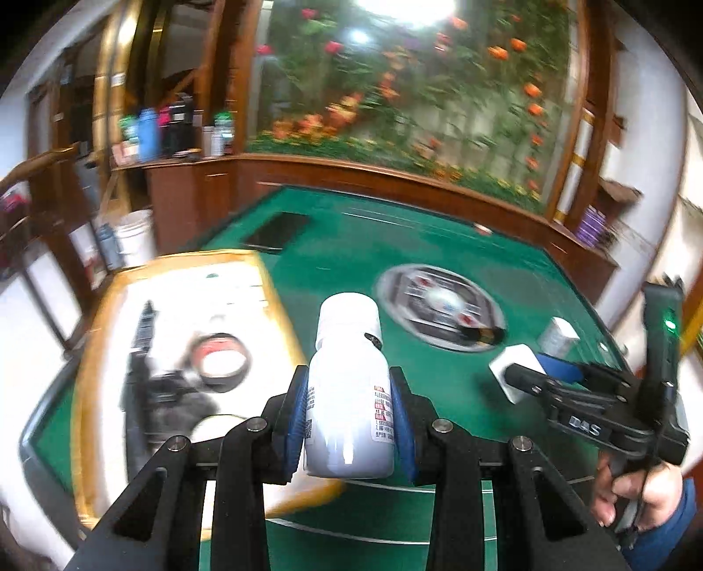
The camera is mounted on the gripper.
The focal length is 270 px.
How wide is the white plastic bottle where the fingers would close on it? Reply in plain English.
Answer: Maybe 1.3 inches.
What is the depth value of the white bucket at [135, 236]? Reply in plain English.
Answer: 53.2 inches from the camera.
Depth of the white plastic bottle from the viewer? Reply in plain English.
Answer: 3.3 inches.
